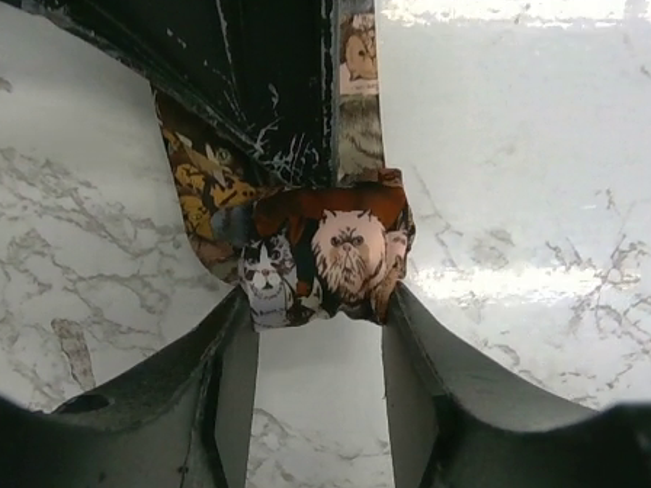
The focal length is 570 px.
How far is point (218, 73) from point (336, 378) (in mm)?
101

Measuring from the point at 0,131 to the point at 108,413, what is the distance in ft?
0.443

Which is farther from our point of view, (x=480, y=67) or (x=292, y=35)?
(x=480, y=67)

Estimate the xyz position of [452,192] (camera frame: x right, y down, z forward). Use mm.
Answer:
(38, -16, 171)

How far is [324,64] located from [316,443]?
0.398 ft

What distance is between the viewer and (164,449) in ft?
0.200

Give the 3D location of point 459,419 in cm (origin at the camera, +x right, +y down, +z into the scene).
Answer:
(1.5, 2.0, 6.6)

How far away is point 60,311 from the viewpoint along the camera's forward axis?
18.0cm

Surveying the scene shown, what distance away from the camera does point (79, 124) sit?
169 mm

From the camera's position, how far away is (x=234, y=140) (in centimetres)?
14.4

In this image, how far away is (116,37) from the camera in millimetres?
124

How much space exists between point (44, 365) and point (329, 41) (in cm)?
13.8

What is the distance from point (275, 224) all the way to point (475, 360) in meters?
0.060

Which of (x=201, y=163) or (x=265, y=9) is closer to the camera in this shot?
(x=265, y=9)

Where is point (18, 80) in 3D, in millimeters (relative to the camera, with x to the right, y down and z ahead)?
(-92, -49, 167)

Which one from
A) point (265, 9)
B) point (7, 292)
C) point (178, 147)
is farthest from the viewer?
point (7, 292)

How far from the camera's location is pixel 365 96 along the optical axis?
159 mm

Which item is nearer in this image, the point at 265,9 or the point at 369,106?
the point at 265,9

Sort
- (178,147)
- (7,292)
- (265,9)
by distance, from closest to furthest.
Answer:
(265,9) → (178,147) → (7,292)

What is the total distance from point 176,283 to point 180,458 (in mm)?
115

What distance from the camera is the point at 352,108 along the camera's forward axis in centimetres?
16.0

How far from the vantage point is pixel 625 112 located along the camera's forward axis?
0.166 metres

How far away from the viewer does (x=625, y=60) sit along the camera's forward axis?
16.3 centimetres
